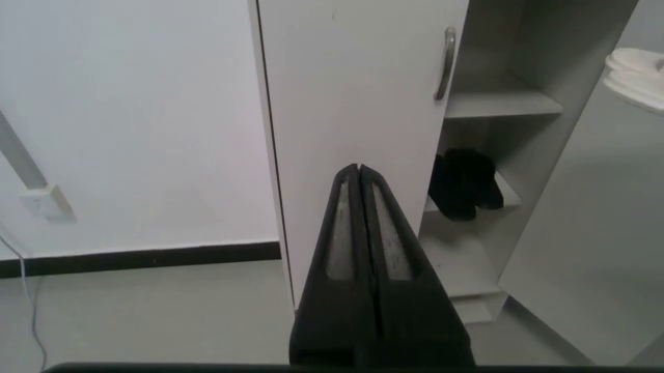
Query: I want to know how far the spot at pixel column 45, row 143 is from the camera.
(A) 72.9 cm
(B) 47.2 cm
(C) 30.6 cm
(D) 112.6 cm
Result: (A) 72.9 cm
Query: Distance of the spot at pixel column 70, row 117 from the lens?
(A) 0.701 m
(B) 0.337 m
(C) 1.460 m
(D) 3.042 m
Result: (A) 0.701 m
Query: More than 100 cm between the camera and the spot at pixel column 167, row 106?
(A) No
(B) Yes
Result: (A) No
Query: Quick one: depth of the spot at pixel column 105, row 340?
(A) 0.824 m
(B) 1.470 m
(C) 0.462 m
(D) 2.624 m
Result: (A) 0.824 m
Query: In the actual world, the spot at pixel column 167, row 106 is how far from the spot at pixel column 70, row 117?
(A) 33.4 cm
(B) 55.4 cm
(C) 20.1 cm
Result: (C) 20.1 cm
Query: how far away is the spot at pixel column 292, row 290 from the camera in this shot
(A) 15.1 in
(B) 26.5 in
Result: (B) 26.5 in
